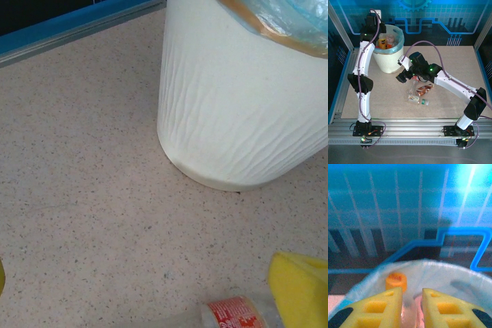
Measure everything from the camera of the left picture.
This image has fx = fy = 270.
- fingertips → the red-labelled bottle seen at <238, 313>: 23.3 cm.
